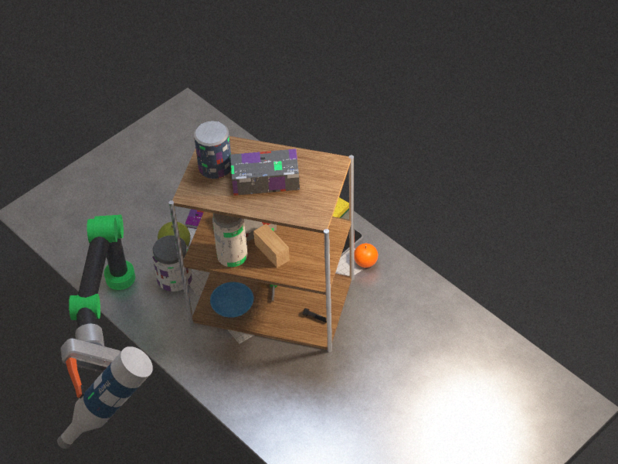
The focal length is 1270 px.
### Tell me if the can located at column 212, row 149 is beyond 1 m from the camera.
yes

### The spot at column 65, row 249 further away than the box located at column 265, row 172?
yes

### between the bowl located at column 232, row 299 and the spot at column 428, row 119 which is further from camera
the spot at column 428, row 119

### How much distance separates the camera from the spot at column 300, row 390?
2.92 m

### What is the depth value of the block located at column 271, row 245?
2.85 m

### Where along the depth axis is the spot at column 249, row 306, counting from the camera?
3.03 m

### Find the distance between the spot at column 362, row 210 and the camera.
4.11 m

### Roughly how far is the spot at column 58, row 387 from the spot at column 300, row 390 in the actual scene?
1.07 m

